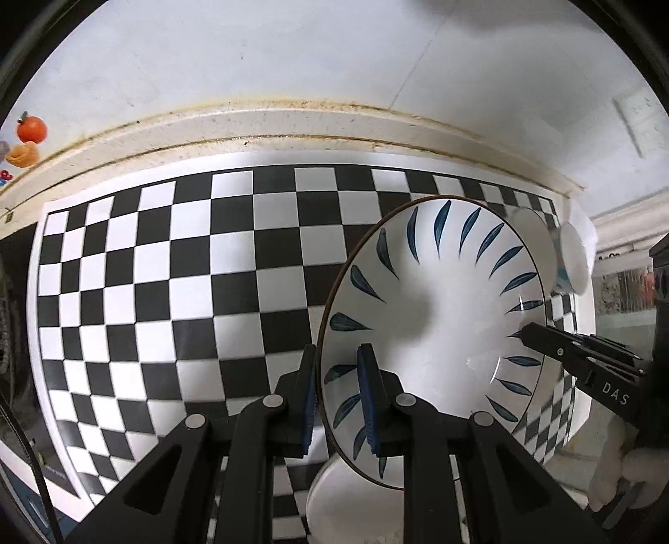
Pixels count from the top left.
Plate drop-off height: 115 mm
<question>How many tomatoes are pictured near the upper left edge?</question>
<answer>There is one tomato.</answer>
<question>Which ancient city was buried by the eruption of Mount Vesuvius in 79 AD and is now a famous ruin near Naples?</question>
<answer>It was Pompeii.</answer>
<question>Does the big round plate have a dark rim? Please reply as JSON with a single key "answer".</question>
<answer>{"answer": "yes"}</answer>
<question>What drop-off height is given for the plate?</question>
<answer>115 mm</answer>
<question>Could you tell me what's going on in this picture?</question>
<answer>A black gripper is reaching toward a white plate with blue leaf-shaped marks, above a black-and-white checkered surface with other white dishes nearby.</answer>
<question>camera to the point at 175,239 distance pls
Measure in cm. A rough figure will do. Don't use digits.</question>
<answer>Twenty-two centimetres</answer>
